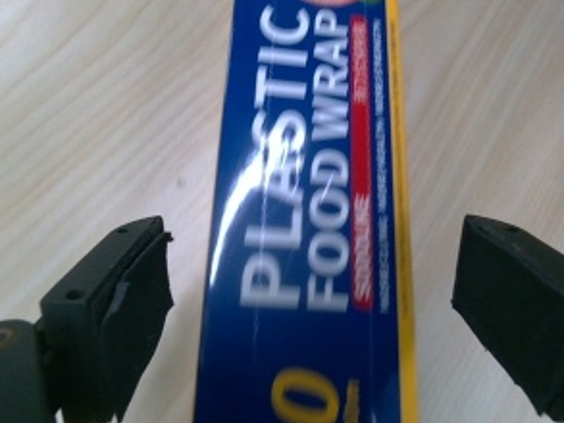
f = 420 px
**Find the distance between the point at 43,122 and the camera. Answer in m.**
approximately 0.155 metres

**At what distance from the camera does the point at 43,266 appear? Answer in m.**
approximately 0.141 metres

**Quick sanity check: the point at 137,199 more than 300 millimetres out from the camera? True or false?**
false

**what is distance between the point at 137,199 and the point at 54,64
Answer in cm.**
approximately 6.6 centimetres

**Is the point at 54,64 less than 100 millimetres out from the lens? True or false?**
false

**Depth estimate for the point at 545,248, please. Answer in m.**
approximately 0.082 metres

